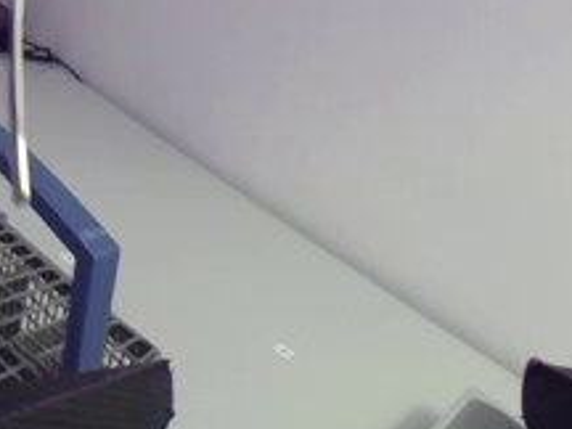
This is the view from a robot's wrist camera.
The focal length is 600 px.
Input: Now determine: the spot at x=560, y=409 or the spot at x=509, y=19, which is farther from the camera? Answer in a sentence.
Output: Seen from the camera, of the spot at x=560, y=409 and the spot at x=509, y=19 the further one is the spot at x=509, y=19.
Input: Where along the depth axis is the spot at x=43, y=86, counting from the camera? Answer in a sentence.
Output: The camera's distance to the spot at x=43, y=86 comes out to 0.976 m.
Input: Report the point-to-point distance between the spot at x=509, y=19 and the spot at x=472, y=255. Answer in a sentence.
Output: The distance separating the spot at x=509, y=19 and the spot at x=472, y=255 is roughly 0.311 m.
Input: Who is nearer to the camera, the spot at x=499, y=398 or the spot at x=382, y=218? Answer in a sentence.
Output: In the comparison between the spot at x=499, y=398 and the spot at x=382, y=218, the closer to the camera is the spot at x=499, y=398.
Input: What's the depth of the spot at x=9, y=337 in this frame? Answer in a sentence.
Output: The camera sees the spot at x=9, y=337 at a depth of 0.280 m.
